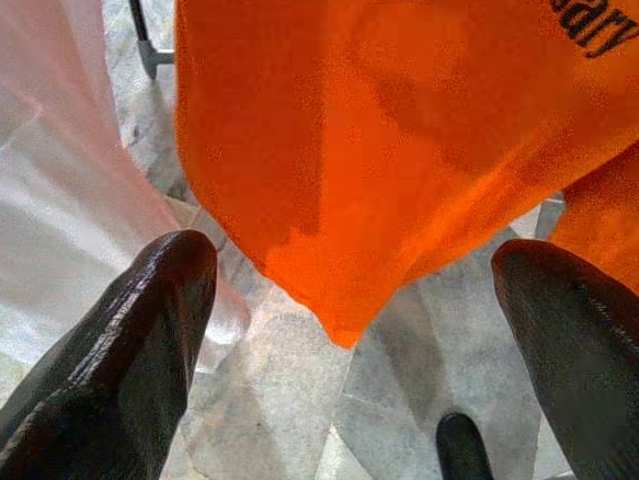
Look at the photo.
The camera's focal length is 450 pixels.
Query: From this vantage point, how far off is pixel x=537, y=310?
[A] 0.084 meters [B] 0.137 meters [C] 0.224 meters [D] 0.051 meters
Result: A
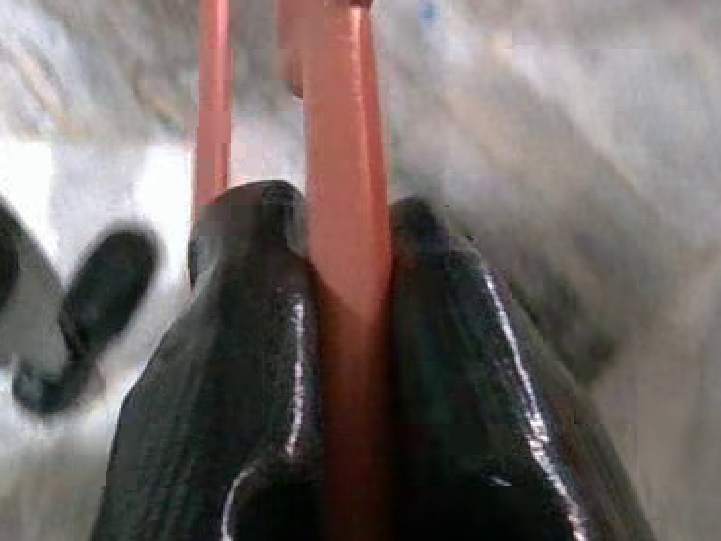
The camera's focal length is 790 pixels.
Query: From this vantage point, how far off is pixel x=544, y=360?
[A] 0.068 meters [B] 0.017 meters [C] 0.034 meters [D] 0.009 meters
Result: A
